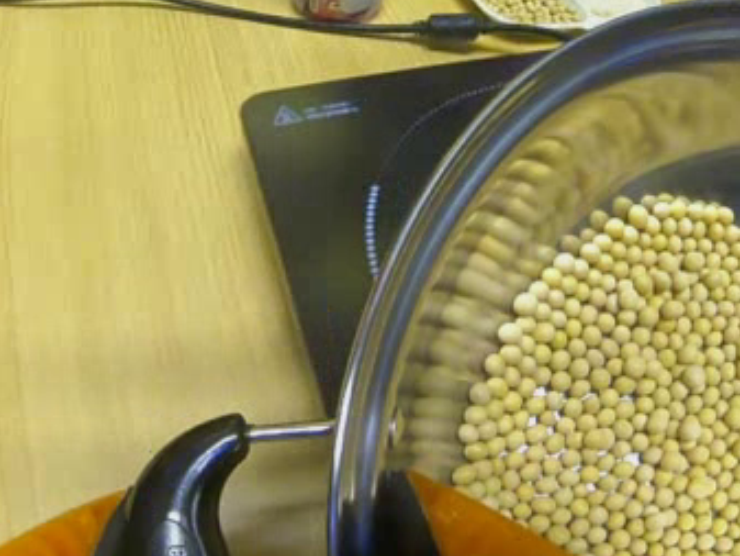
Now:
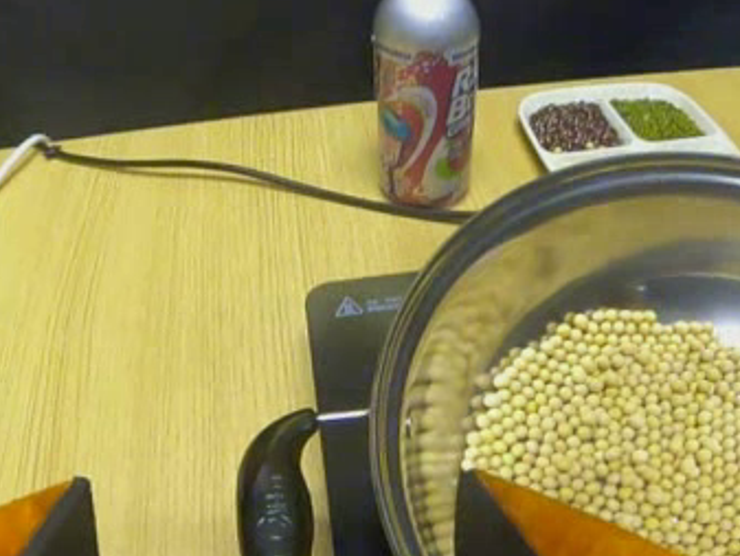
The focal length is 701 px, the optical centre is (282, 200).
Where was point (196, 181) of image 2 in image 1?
[100, 8]
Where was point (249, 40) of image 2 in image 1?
out of view
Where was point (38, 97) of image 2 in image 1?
out of view
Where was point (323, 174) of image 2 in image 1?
out of view
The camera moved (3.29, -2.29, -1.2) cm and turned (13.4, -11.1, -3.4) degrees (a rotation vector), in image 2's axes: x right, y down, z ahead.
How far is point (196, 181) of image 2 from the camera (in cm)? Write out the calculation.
Same point in image 1: (100, 8)
Lens distortion: too large to triangulate
Depth by eye ~ 51.1 cm
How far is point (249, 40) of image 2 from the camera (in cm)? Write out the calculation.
Same point in image 1: out of view, so can't triangulate
Depth by eye ~ 62.5 cm
